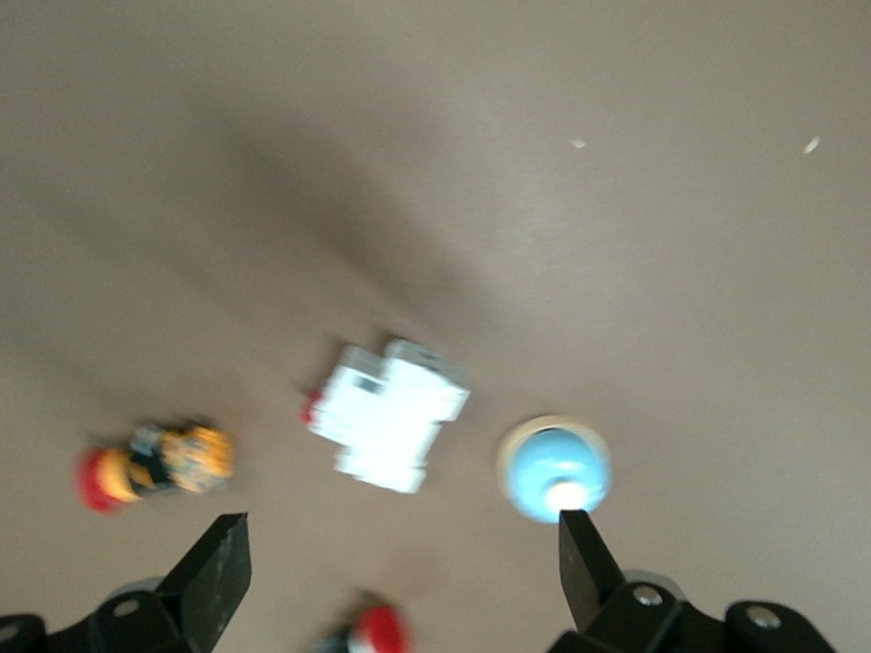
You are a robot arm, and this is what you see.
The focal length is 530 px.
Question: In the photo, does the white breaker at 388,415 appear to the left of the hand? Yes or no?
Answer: Yes

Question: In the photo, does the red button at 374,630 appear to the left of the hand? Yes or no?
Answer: Yes

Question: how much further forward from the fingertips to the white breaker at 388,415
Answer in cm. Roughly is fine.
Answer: 13 cm

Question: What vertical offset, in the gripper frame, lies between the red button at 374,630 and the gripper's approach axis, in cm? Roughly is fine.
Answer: 16 cm down

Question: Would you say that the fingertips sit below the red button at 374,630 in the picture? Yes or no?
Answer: No

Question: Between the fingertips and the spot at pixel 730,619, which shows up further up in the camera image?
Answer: The fingertips

